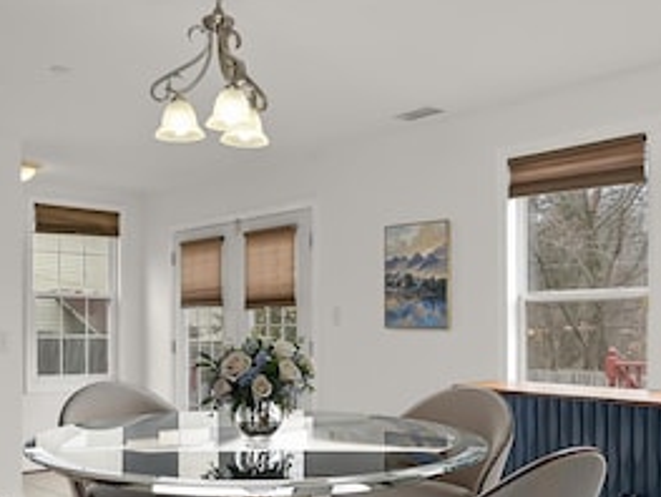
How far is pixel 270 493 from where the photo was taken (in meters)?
2.10

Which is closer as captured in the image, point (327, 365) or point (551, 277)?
point (551, 277)

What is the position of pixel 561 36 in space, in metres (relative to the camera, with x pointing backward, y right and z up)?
(-3.88, 1.00, 0.92)

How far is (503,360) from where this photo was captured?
489 centimetres

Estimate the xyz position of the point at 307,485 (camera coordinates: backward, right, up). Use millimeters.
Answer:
(-2135, -60, -587)

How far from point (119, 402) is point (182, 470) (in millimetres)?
1645

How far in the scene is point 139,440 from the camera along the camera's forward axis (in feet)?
9.42

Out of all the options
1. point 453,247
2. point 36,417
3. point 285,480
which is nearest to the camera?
point 285,480

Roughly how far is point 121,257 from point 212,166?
1502 mm

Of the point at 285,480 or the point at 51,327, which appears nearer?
the point at 285,480

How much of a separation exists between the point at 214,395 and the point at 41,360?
4734 mm

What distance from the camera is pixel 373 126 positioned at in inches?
216

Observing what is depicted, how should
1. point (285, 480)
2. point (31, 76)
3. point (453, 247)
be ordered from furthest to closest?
point (453, 247)
point (31, 76)
point (285, 480)

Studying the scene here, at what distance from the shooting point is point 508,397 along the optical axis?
4276 millimetres

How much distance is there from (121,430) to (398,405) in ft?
8.65

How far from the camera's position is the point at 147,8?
3.40 metres

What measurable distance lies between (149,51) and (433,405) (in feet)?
6.62

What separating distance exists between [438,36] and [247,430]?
193 centimetres

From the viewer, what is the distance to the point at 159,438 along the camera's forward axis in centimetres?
294

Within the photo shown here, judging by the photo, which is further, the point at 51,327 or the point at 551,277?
the point at 51,327

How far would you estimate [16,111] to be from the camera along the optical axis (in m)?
4.94

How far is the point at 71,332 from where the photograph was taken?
735cm

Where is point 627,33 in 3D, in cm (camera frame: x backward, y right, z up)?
(-386, 127, 92)
